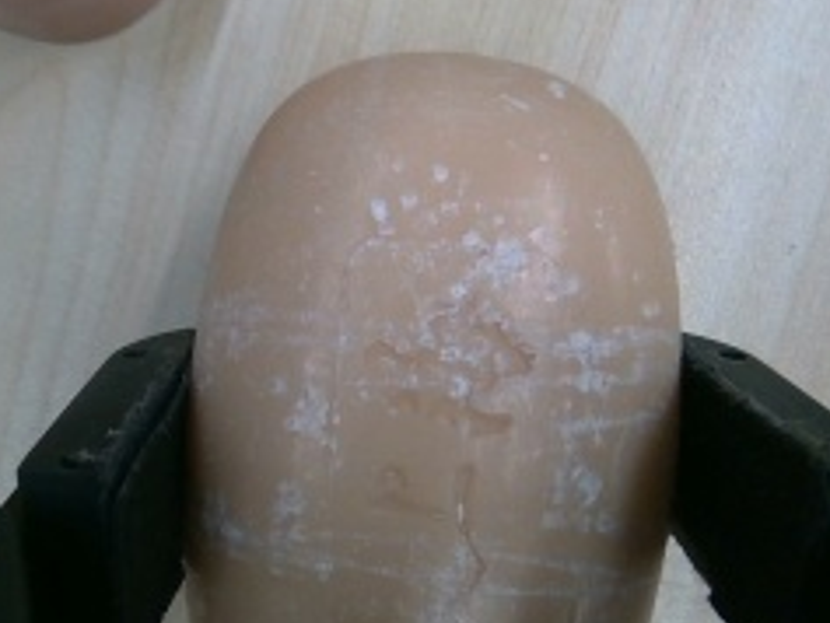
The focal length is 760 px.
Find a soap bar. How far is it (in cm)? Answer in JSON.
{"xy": [436, 355], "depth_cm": 7.2}
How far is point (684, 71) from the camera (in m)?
0.126
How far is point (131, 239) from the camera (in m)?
0.128
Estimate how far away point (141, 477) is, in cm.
7.2
